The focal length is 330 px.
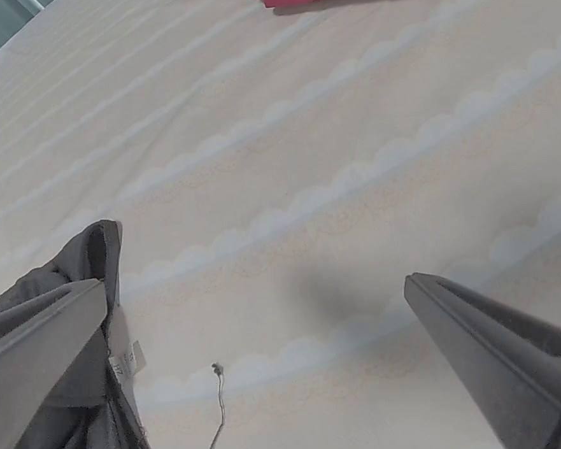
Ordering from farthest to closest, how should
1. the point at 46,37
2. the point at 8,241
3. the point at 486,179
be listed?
the point at 46,37
the point at 8,241
the point at 486,179

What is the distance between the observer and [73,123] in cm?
35.4

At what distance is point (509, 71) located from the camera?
0.166 m

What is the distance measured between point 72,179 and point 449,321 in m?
0.349

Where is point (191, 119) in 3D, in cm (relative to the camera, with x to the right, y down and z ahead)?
(-7.5, -8.6, 26.2)

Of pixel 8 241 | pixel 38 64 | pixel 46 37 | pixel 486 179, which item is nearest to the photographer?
pixel 486 179

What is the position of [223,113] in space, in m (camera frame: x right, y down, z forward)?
(-0.045, -0.086, 0.249)

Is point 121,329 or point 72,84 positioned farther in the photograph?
point 72,84

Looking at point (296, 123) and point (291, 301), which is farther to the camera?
point (296, 123)

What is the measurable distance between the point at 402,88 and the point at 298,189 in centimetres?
9.3

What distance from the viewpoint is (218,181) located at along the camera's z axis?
0.228m

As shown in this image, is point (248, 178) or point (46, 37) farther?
point (46, 37)

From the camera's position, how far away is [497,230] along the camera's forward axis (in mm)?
150

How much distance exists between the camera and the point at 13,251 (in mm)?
307

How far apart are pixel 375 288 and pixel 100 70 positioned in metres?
0.440

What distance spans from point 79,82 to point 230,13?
0.269m

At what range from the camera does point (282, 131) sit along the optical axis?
0.723ft

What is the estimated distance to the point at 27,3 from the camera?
1.021m

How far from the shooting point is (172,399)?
0.188 meters

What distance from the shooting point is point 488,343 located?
2.59 inches

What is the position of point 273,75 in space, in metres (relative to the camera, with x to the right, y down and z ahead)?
(-0.004, -0.115, 0.241)

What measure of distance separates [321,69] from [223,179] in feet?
0.356

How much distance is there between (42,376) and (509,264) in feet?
0.583
